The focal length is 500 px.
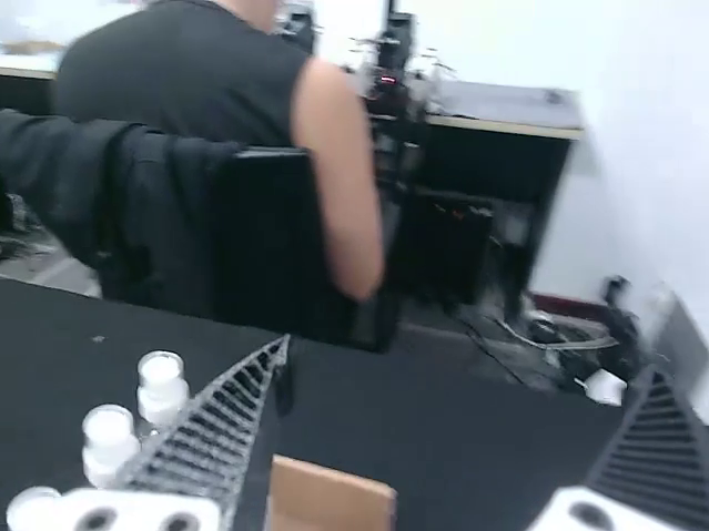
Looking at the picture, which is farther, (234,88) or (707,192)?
(707,192)

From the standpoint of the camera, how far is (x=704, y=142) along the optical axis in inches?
43.40

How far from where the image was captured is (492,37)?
149.7cm

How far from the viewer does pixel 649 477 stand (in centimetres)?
8.2

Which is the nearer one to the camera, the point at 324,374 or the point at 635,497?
the point at 635,497

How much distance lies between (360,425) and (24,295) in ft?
1.209

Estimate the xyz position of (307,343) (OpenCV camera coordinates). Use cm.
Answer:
(-4.3, 7.2, 46.7)

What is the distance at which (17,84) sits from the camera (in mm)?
1624

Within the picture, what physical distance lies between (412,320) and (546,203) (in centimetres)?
55.2

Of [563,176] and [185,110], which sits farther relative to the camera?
[563,176]

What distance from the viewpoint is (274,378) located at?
11.1cm

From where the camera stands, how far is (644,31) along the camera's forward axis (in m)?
1.292

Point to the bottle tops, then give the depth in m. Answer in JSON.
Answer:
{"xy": [161, 383], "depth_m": 0.259}

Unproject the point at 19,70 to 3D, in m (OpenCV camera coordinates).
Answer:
(-1.080, -0.630, 1.605)

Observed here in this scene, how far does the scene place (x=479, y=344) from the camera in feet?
5.052

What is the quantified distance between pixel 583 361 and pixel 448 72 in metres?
0.942

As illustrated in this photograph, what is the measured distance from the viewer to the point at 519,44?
58.35 inches

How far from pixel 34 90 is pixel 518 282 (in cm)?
171.3
